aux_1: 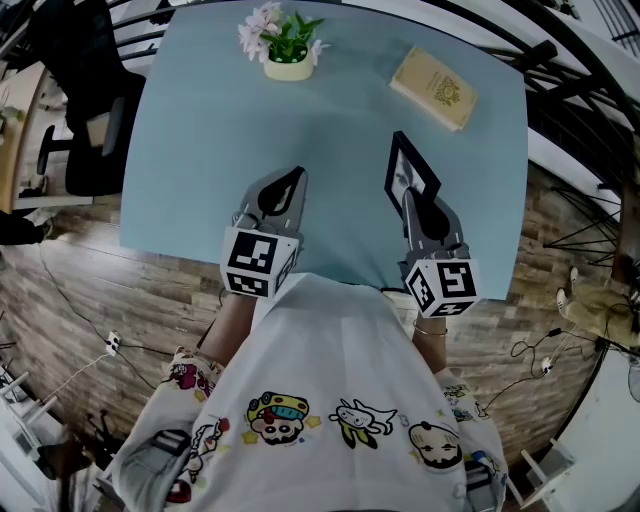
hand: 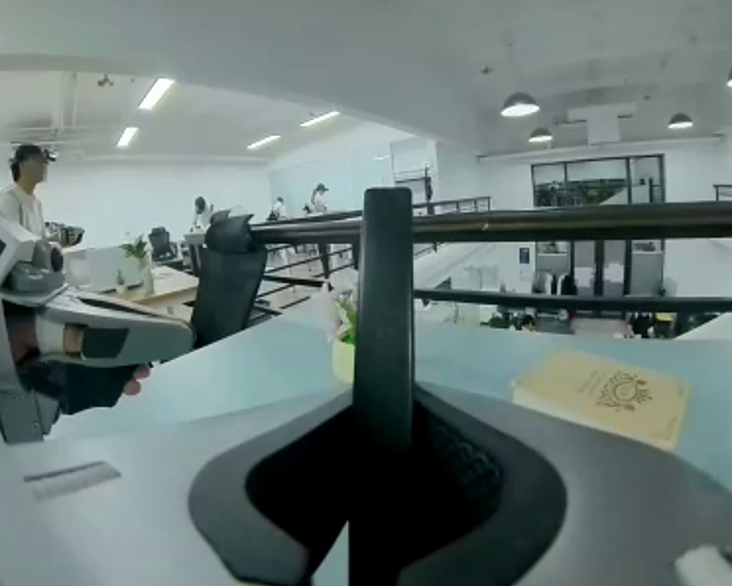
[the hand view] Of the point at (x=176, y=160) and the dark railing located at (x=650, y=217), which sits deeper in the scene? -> point at (x=176, y=160)
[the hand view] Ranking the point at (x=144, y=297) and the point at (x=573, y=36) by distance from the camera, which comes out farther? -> point at (x=573, y=36)
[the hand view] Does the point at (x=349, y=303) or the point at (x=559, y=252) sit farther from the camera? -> point at (x=559, y=252)
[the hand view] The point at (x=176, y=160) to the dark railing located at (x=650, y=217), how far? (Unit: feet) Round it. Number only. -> 22
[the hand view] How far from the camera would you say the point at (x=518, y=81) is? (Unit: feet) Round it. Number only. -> 11
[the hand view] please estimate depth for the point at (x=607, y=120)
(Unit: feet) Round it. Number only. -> 12
